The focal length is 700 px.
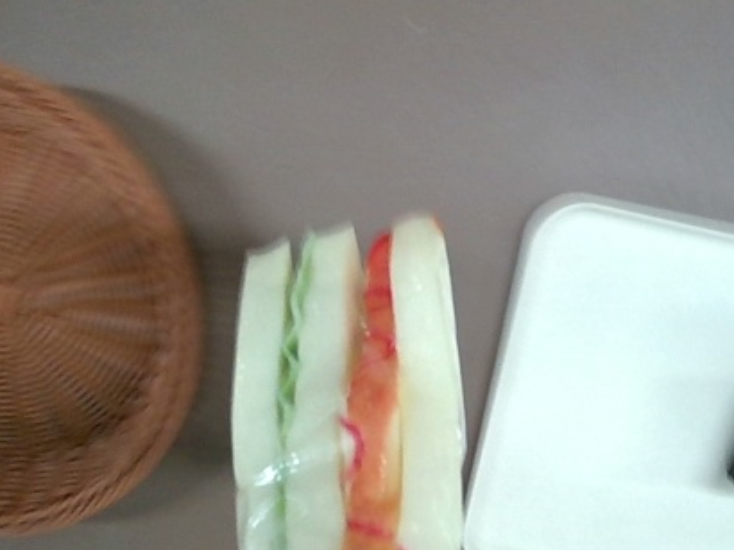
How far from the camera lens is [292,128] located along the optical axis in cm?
45.5

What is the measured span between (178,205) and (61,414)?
16.4 cm

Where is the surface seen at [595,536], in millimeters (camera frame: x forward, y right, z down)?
(459, 159, 183)

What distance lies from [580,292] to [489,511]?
0.164 meters

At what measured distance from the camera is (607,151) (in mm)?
429

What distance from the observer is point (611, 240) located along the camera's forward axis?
0.433 m

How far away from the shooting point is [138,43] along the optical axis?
1.516 feet

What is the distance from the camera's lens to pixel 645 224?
42.9 cm

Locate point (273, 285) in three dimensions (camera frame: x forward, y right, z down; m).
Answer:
(0.160, -0.021, 0.003)

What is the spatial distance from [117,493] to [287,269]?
347 mm

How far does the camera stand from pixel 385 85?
44.4 cm

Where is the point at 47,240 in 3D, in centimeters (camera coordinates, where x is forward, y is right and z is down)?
(47.1, -20.3, -2.1)

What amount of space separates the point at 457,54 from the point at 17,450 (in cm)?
39.6

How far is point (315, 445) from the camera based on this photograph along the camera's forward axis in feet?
0.444

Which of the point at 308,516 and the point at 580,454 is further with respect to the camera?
the point at 580,454

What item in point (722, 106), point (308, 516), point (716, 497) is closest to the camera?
point (308, 516)

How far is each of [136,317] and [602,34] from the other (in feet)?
1.129

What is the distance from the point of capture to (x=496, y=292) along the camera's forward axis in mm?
450

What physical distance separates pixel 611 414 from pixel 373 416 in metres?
0.356

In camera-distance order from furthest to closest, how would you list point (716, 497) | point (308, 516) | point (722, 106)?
1. point (716, 497)
2. point (722, 106)
3. point (308, 516)

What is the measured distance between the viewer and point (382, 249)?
159 millimetres

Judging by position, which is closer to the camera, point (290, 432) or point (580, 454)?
point (290, 432)

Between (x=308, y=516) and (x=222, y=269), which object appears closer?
(x=308, y=516)
